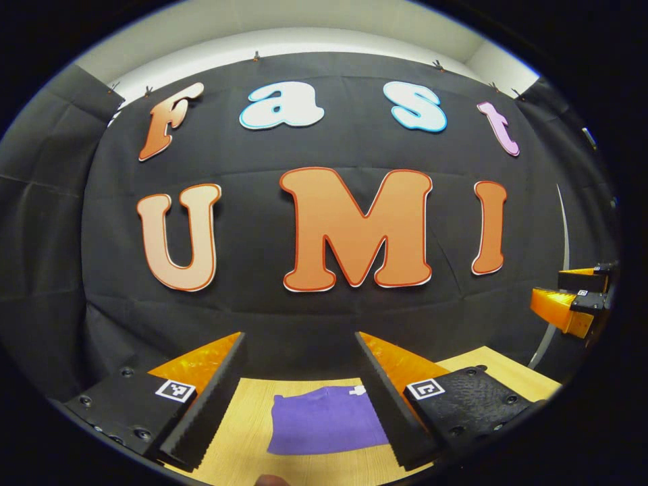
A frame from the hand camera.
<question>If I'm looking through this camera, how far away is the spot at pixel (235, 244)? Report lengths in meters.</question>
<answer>0.500 meters or so.</answer>
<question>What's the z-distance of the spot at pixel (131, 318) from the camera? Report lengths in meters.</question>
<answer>Approximately 0.467 meters.</answer>
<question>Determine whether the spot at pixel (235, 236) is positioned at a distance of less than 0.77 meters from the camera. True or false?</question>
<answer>true</answer>
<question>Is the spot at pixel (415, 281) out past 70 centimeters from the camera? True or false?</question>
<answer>false</answer>
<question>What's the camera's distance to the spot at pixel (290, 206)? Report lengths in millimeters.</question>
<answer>The spot at pixel (290, 206) sits about 501 millimeters away.</answer>
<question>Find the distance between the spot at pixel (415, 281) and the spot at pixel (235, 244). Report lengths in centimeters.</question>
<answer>Just about 46.8 centimeters.</answer>
